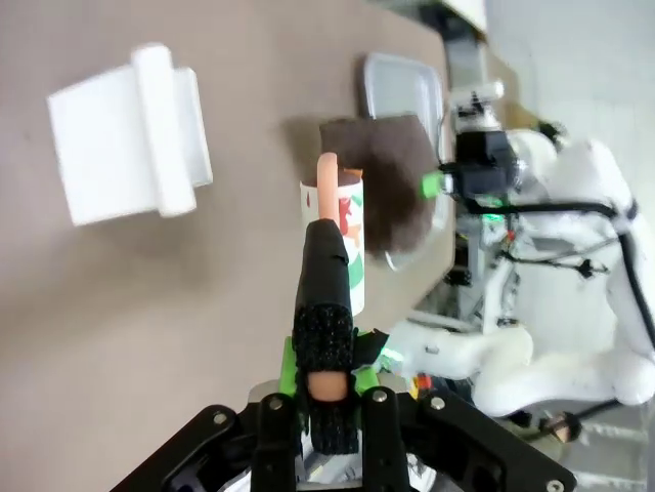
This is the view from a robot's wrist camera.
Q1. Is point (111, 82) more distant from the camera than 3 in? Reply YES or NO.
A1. YES.

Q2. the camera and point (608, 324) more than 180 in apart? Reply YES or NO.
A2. NO.

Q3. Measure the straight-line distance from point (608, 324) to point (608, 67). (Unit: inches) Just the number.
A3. 96.7

